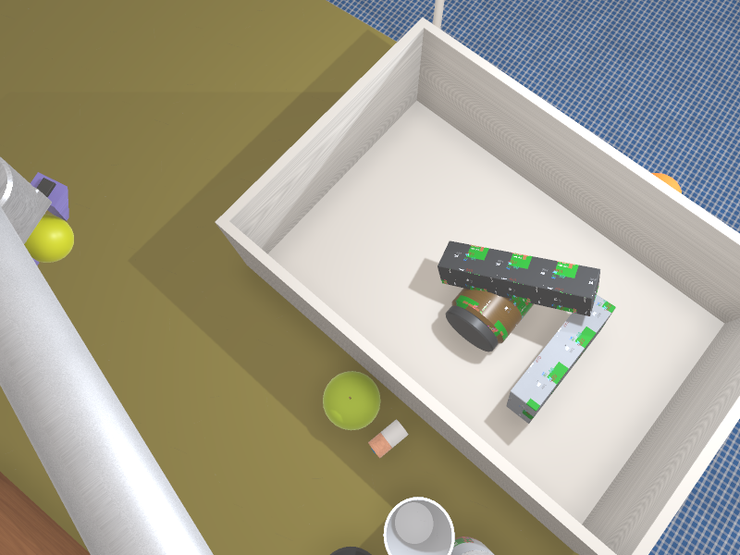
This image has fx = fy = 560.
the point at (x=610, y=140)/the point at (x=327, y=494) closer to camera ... point at (x=327, y=494)
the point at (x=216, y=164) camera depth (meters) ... 0.90
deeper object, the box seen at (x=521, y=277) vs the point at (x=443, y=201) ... point at (x=443, y=201)
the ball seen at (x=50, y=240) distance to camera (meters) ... 0.63
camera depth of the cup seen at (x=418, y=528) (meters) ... 0.73
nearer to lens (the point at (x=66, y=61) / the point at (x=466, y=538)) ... point at (x=466, y=538)
